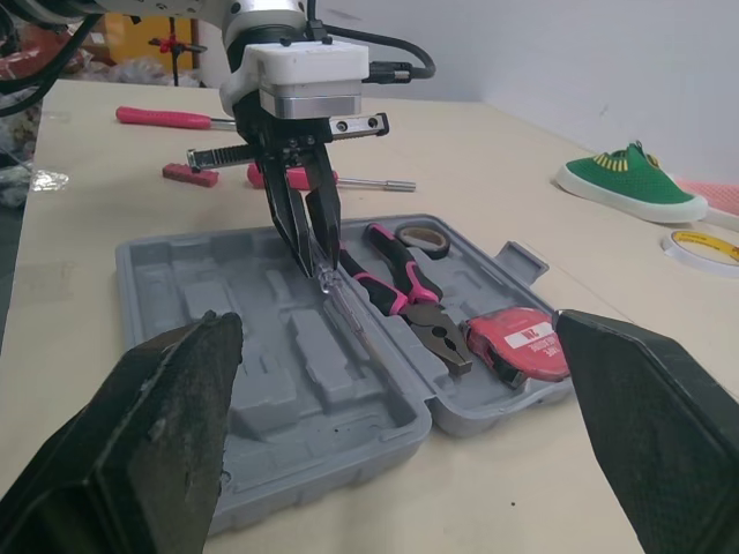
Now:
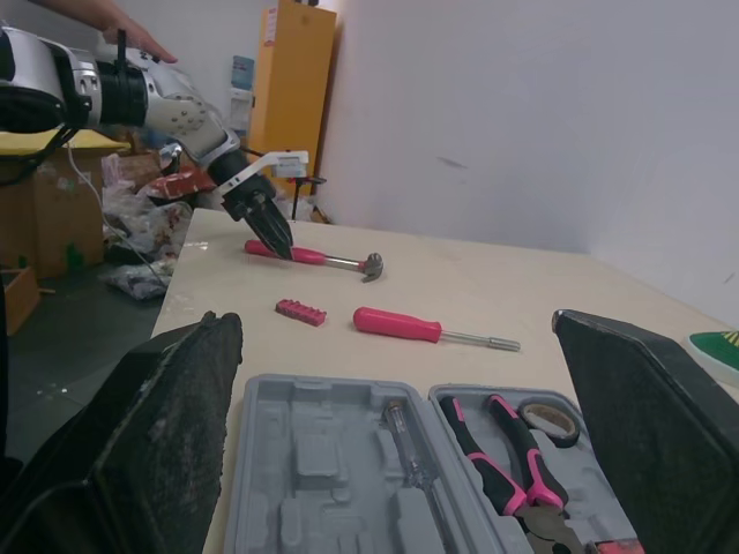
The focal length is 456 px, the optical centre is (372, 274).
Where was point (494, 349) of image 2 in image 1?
[390, 191]
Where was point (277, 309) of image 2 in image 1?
[165, 174]
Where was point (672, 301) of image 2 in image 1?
[556, 138]
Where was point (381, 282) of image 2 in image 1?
hidden
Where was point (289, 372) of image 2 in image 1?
[184, 230]
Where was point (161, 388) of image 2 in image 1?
on the gripper
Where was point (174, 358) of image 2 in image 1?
on the gripper
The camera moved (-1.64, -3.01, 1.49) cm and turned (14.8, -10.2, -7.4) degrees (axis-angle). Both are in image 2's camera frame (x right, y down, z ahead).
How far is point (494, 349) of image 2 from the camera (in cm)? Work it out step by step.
Same point in image 1: (390, 191)
Lens distortion: small
With the camera's turn undone = (390, 191) rotated by (-14.8, 10.2, 7.4) degrees = (475, 318)
Parallax in y = 318 - 349 = -31 px
Pixels from centre = 318 - 274 = 44 px
Depth = (focal length × move down - pixels from centre × move ahead) / parallax = (456 × (-3.01) - 44 × 1.49) / (-31) = (-1372.56 - 65.56) / (-31) = -1438.12 / (-31) = 46.4 cm
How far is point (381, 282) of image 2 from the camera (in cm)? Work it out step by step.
Same point in image 1: hidden, so can't triangulate
Estimated depth ≈ 56.1 cm
